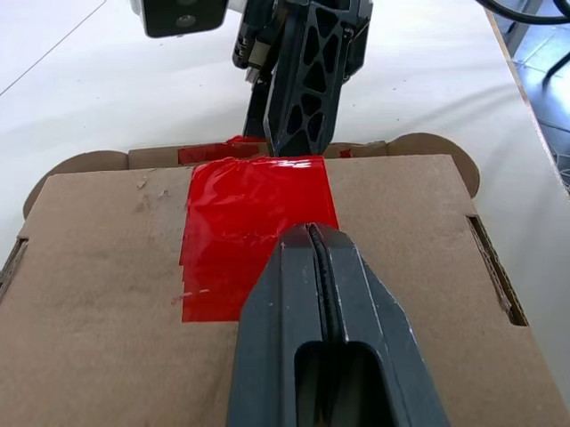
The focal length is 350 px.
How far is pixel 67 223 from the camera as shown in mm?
114

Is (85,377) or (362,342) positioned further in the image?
(85,377)

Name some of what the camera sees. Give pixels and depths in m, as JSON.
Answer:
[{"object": "bright red tape", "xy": [255, 226], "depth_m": 0.106}]

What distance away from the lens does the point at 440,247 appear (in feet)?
0.344

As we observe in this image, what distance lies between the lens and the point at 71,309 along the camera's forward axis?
96 mm

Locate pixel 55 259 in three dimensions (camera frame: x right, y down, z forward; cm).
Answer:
(-7.0, 1.4, 10.6)

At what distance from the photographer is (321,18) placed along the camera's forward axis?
0.130 meters

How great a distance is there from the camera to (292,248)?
0.240 feet

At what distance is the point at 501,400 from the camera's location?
0.078 metres

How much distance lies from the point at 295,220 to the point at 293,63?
0.203 feet

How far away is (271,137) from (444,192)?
6.5 centimetres

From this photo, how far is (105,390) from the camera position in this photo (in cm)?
8.2

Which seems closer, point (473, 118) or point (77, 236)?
point (77, 236)

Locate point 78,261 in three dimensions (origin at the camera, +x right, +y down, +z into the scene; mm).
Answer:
(-63, 14, 106)

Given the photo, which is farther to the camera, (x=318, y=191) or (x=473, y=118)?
(x=473, y=118)

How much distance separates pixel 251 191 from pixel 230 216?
0.011 m

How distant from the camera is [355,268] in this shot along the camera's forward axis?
70 mm
